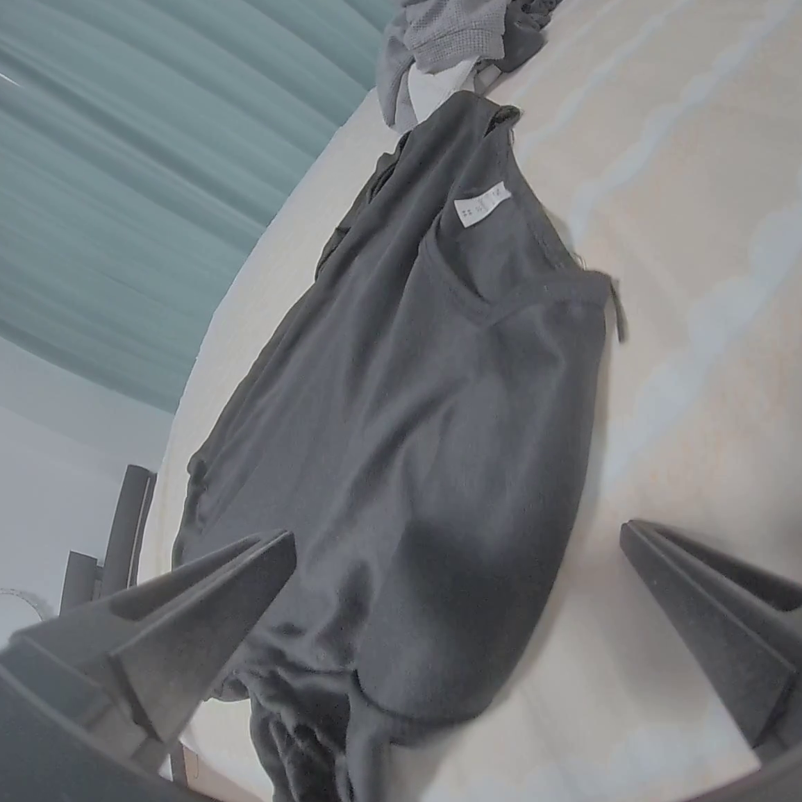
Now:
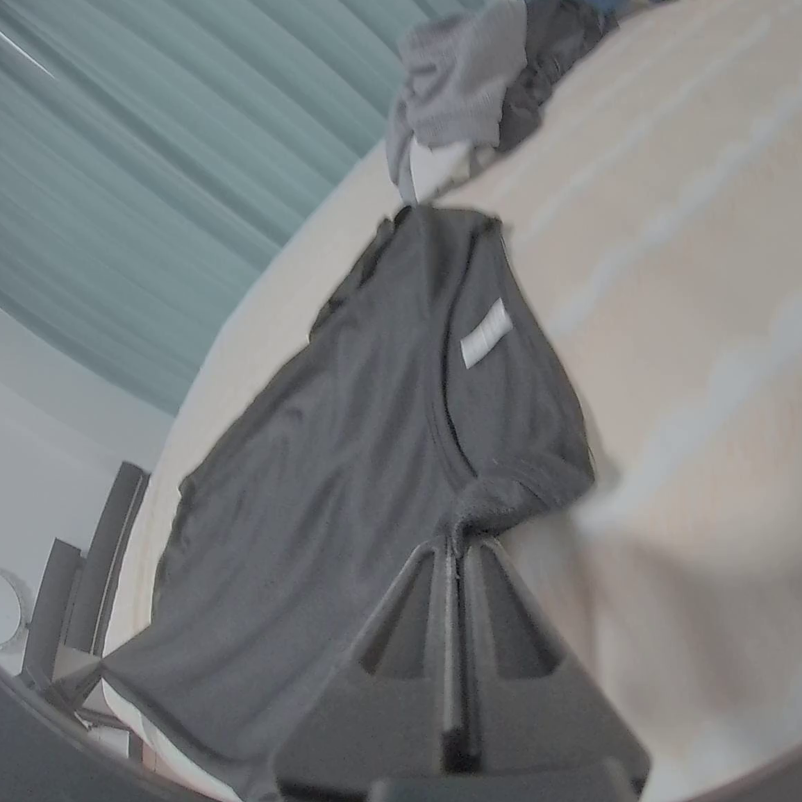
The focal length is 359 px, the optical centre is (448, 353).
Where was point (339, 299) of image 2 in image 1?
[347, 227]
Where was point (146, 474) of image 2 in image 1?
[153, 474]
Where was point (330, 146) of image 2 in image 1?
[313, 123]
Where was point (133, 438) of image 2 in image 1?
[137, 441]
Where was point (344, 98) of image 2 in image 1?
[322, 71]
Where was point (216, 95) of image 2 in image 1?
[191, 81]
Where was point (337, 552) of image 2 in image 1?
[383, 471]
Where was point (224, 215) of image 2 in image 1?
[209, 203]
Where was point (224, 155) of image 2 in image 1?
[204, 141]
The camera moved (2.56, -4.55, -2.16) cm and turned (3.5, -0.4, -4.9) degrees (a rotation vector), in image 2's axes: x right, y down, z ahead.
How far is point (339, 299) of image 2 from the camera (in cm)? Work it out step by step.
In image 1: (347, 227)
Lens distortion: small
Corrected for the turn = (347, 227) rotated by (-3.5, 0.4, 4.9) degrees = (362, 244)
Shift in y = 244 − 299 = -55 px
Pixels from centre = 244 − 353 = -109 px
Depth = (focal length × move down − pixels from centre × move ahead) ÷ shift = (359 × (-4.55) − (-109) × (-2.16)) ÷ (-55) = (-1633.45 − 235.44) ÷ (-55) = -1868.89 ÷ (-55) = 34.0 cm
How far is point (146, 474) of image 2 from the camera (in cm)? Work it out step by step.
In image 1: (153, 474)
Lens distortion: too large to triangulate
Depth by eye ≈ 183.3 cm
